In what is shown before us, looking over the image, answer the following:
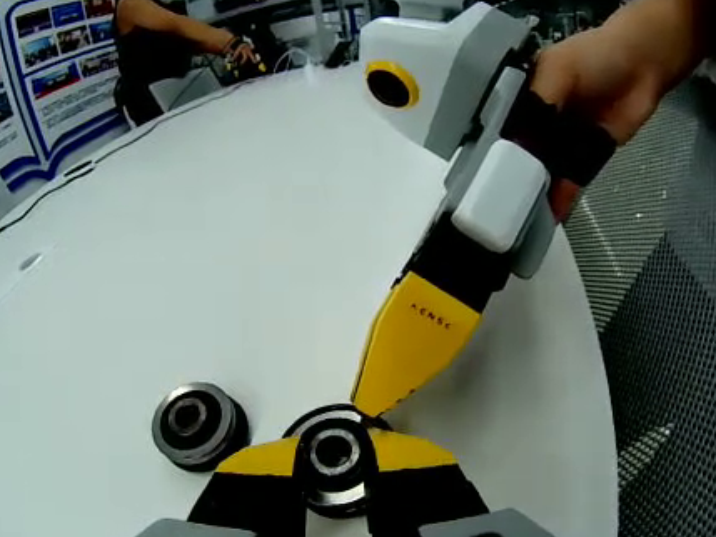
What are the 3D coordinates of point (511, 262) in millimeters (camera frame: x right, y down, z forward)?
(53, -2, 113)

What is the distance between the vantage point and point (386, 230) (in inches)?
10.52

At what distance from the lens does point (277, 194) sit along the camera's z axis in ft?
1.127

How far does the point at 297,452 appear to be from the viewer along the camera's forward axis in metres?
0.100

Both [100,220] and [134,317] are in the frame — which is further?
[100,220]

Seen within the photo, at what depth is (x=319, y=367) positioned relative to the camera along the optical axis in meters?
0.175

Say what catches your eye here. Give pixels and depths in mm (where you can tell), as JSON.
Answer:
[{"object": "metal wheel", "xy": [334, 459], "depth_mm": 119}, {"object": "person", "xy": [161, 24]}]

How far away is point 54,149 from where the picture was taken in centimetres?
152.9

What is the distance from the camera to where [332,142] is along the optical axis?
0.451 m

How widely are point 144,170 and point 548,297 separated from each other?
61.8 cm

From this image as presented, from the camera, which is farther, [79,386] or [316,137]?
[316,137]

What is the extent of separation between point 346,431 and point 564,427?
3.93 inches

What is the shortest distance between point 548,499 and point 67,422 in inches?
10.18

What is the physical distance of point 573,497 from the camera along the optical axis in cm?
10.3

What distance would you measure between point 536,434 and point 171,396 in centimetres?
16.9

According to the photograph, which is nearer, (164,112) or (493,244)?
(493,244)

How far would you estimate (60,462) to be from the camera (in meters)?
0.124

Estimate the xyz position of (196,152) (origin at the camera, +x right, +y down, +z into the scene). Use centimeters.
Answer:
(-27.2, -20.0, 53.6)
